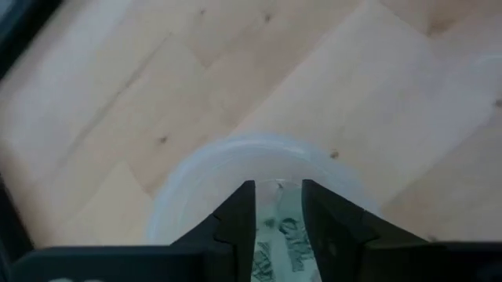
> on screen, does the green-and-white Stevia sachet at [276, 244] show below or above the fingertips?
below
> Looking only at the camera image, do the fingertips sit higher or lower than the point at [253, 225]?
higher
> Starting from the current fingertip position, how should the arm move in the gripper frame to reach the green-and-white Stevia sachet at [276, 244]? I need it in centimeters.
right by 0.3 cm, down by 4.9 cm, forward by 2.1 cm
